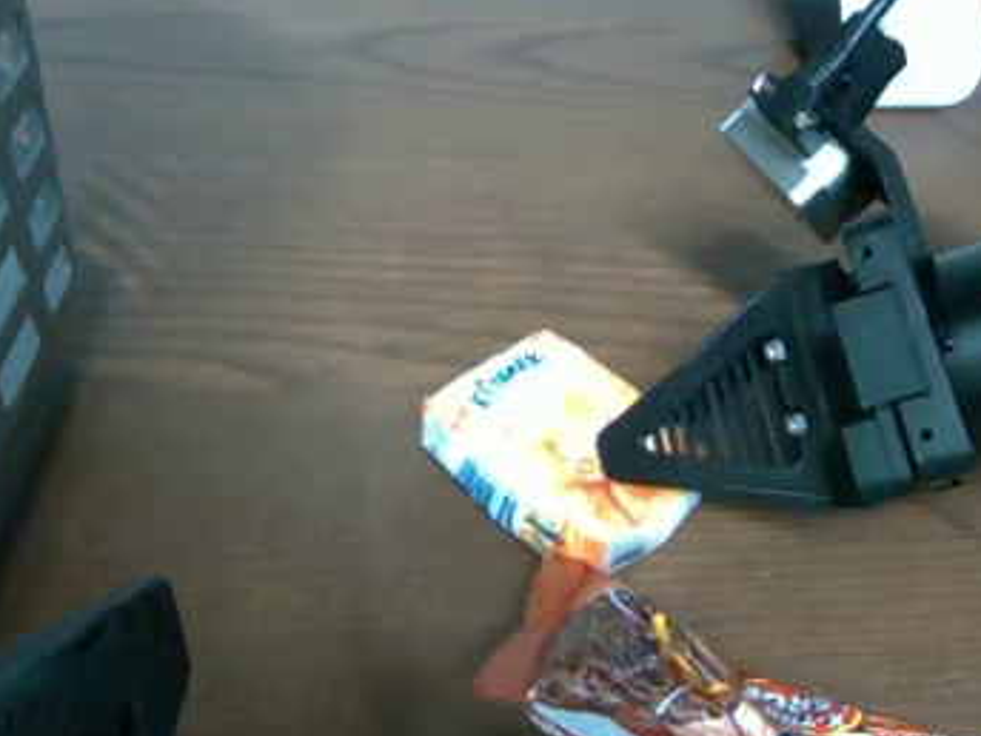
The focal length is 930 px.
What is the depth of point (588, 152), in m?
0.445
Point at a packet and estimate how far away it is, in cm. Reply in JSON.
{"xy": [511, 420], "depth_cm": 28.0}
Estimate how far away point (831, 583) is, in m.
0.278
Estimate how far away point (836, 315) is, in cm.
22.5
